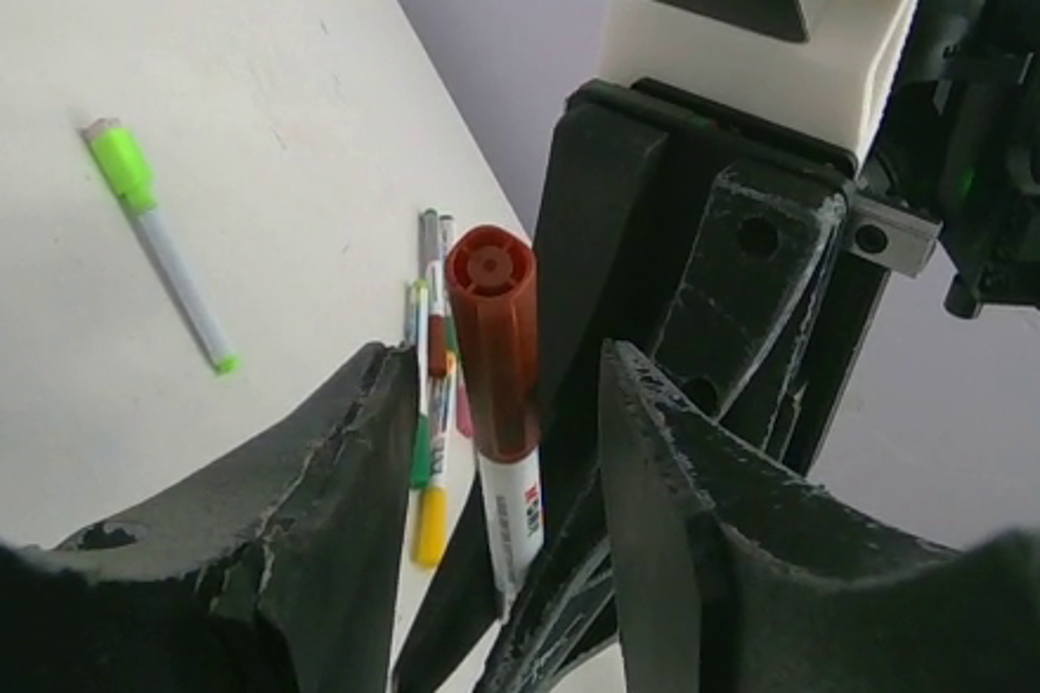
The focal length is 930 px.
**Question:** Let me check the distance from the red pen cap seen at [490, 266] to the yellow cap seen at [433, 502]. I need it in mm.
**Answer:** 351 millimetres

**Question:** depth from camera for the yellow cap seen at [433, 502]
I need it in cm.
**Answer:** 44.6 centimetres

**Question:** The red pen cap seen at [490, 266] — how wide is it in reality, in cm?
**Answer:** 1.1 centimetres

